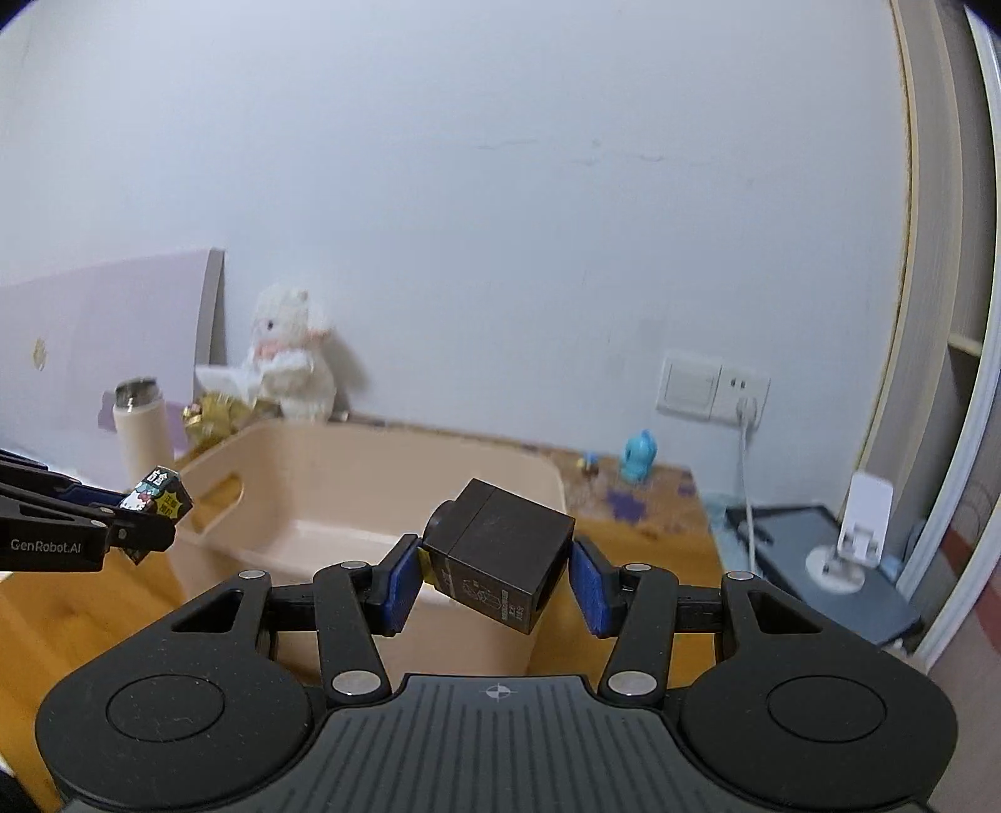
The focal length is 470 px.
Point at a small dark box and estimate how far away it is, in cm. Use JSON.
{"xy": [498, 548], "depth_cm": 12.8}
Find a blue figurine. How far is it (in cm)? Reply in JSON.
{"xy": [641, 447], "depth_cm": 62.6}
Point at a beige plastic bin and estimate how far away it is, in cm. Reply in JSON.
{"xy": [328, 492], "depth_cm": 45.7}
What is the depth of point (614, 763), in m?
0.042
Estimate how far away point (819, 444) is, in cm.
64.5
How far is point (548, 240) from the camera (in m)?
0.625
